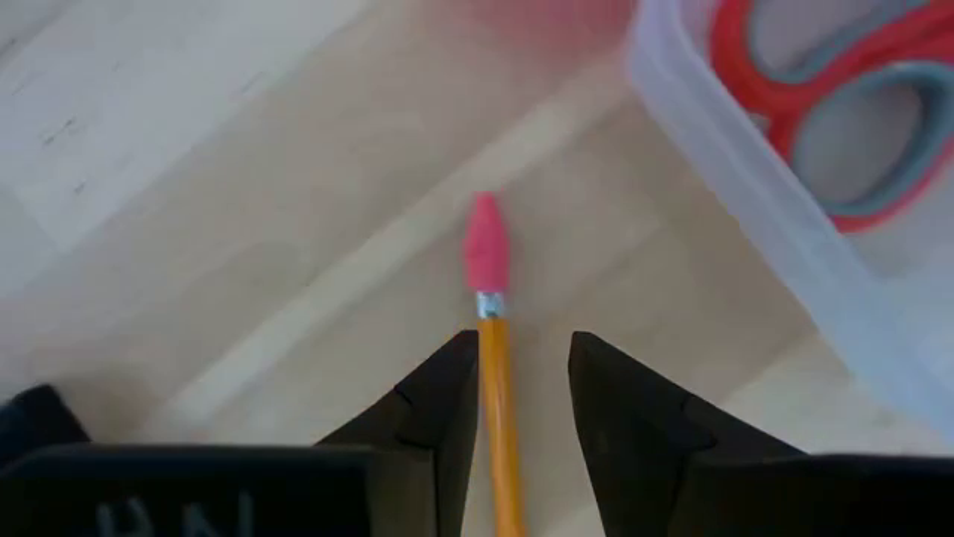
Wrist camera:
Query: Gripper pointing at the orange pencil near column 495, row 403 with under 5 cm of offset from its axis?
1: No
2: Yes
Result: 2
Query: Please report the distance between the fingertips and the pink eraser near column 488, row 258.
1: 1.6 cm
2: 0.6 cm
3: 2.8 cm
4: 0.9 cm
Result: 3
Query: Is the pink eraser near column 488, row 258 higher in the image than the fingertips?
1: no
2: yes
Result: 2
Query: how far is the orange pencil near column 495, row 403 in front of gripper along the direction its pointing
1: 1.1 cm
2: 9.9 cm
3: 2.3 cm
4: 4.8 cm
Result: 1
